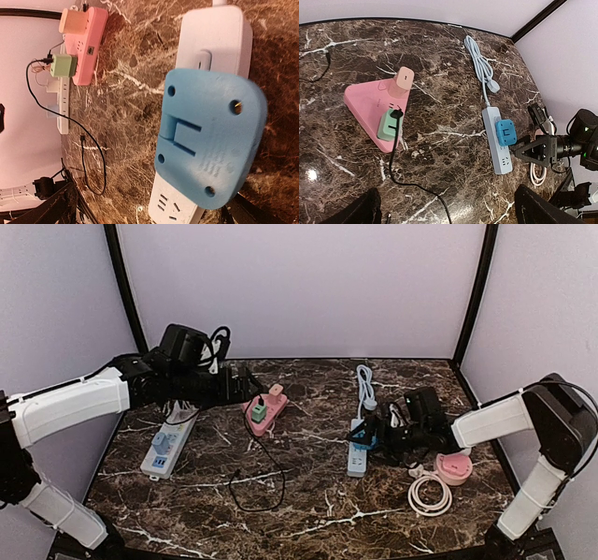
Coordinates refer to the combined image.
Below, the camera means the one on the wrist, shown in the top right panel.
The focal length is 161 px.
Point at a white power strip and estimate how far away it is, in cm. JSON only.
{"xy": [499, 161], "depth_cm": 35.2}
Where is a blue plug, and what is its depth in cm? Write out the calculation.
Position in the image: (505, 131)
Opposite edges: (503, 119), (508, 145)
Size in the image = √((508 − 503)² + (145 − 119)²) = 26 px
True size ≈ 6.5 cm
Distance from the camera = focal length × true size / size in the image = 161 × 6.5 / 26 = 40.2 cm
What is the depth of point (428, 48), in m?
0.41
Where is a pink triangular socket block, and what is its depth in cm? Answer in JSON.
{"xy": [369, 108], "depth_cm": 24.9}
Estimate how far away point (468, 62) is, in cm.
46.8
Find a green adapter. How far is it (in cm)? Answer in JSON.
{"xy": [388, 124], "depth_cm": 21.6}
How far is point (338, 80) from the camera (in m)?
0.27
